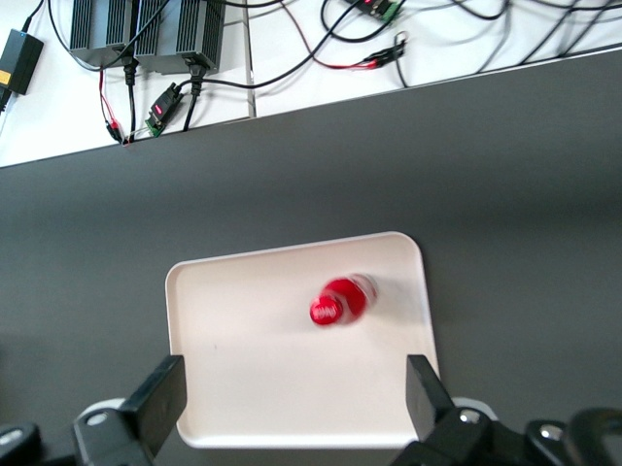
For the point at (201, 376) and the red bottle at pixel (338, 300), whose distance to the camera is larger? -> the point at (201, 376)
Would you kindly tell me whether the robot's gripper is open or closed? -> Open
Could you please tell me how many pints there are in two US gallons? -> 16 pints
is the point at (538, 196) nearer to camera compared to the tray at pixel (254, 380) -> yes
Tell me the distance from the camera to the point at (516, 104). (in inches) -> 18.4 inches
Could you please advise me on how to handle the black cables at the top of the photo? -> Move them gently and avoid pulling on them, so that nothing gets disconnected.
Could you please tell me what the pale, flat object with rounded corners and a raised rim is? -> A tray
